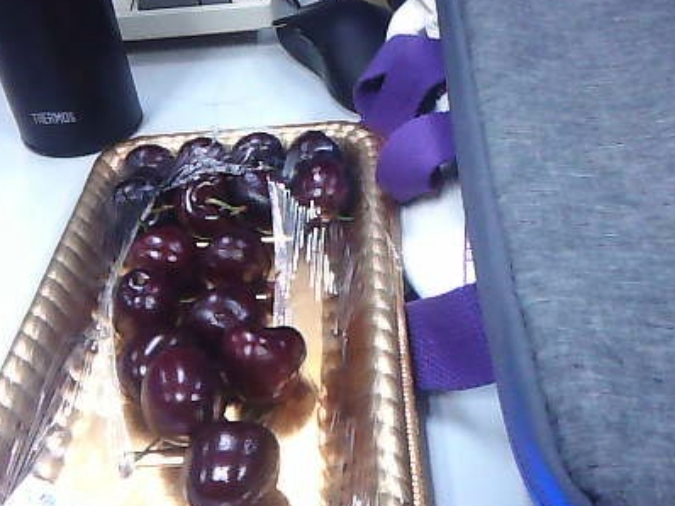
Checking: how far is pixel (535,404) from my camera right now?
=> Maybe 18.1 cm.
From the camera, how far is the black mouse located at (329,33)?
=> 45.0 cm, roughly.
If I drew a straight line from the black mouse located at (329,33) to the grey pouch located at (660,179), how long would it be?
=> Straight line: 25.5 cm.
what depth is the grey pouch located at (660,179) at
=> I'd say 24.4 cm.
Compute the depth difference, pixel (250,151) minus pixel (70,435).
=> 7.3 cm.
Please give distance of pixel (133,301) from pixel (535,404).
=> Around 15.5 cm, point to point.
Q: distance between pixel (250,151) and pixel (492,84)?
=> My estimate is 11.0 cm.
